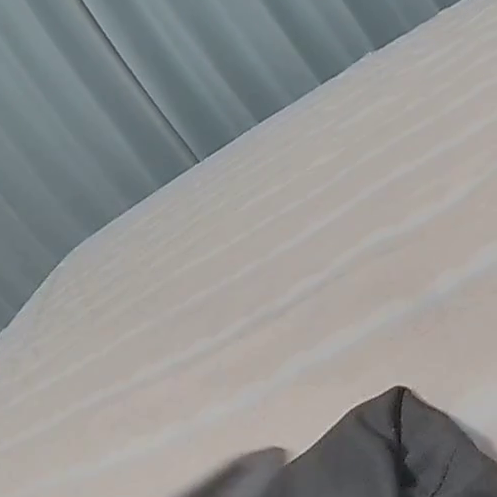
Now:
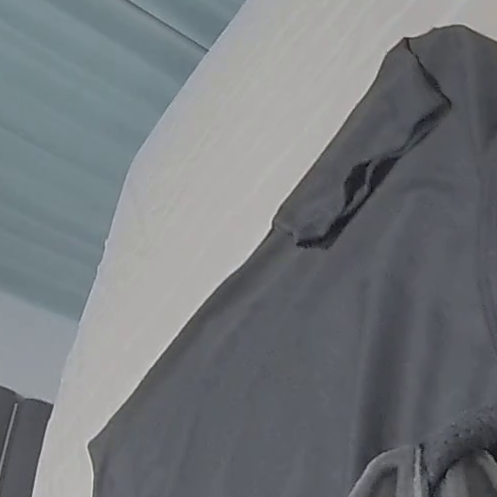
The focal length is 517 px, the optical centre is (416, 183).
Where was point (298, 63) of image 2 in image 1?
[243, 276]
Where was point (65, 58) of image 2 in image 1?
[54, 111]
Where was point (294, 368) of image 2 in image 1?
out of view
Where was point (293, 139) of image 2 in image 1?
[171, 428]
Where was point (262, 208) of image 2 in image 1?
out of view
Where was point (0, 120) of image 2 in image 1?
out of view
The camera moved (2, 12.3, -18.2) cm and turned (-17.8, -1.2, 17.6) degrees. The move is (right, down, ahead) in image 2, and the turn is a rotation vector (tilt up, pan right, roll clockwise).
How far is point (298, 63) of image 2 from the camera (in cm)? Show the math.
Match in image 1: (243, 276)
Lens distortion: too large to triangulate
Depth by eye ≈ 57.0 cm
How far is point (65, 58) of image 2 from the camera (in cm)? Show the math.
Match in image 1: (54, 111)
Lens distortion: too large to triangulate
Depth by eye ≈ 145.6 cm
